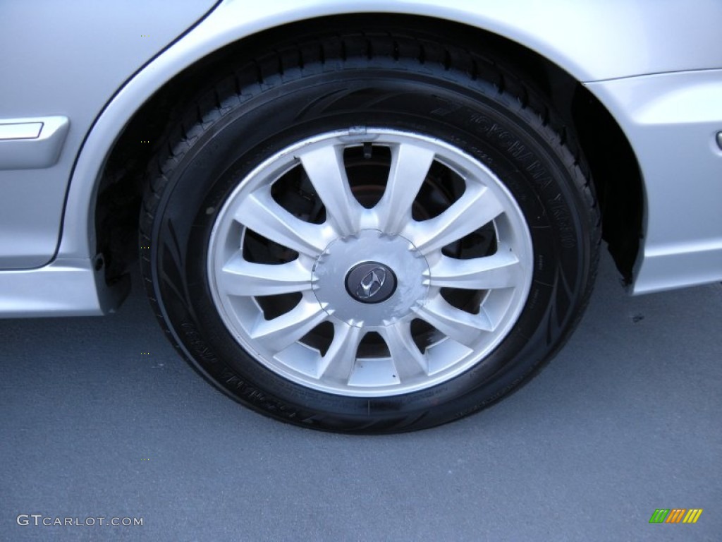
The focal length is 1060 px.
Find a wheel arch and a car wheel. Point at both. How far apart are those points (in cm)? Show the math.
Wheel arch: at (199, 65), depth ~ 142.2 cm
Car wheel: at (367, 235), depth ~ 147.4 cm
Gap across the image ~ 31.8 cm
Depth gap = 147.4 - 142.2 = 5.2 cm
Distance = sqrt(gap across the image**2 + depth gap**2) = sqrt(31.8**2 + 5.2**2) = 32.2 cm
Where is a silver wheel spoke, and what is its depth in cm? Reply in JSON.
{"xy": [477, 272], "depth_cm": 150.7}
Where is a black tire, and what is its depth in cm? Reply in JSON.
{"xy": [367, 101], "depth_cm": 138.6}
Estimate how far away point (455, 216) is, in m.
1.47
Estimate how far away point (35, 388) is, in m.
1.72
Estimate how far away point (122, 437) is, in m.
1.62
